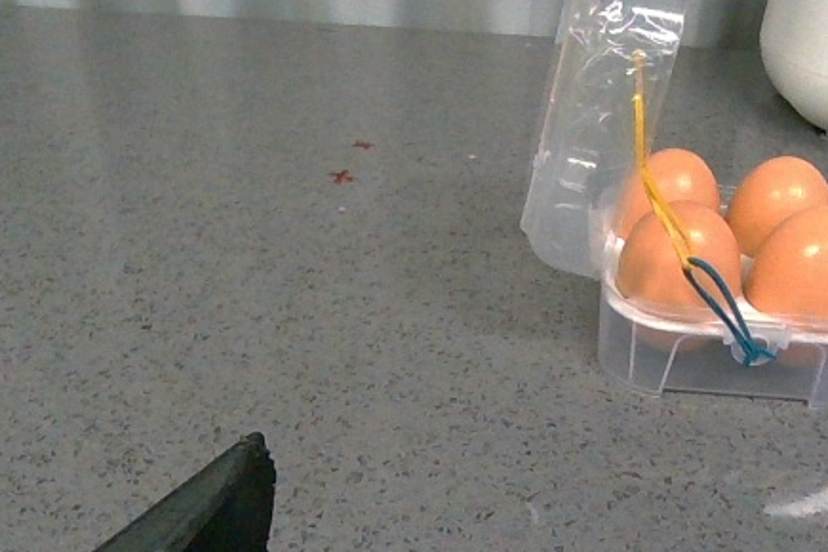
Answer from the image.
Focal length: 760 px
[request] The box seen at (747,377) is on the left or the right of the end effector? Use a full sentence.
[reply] Compared with the jaws, the box seen at (747,377) is off to the right.
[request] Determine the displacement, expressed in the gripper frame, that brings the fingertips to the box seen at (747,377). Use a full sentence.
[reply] In the gripper's frame, the offset from the fingertips to the box seen at (747,377) is 7.2 centimeters right, 8.4 centimeters down and 13.7 centimeters forward.
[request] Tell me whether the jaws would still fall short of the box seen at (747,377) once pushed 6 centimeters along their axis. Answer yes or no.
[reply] Yes
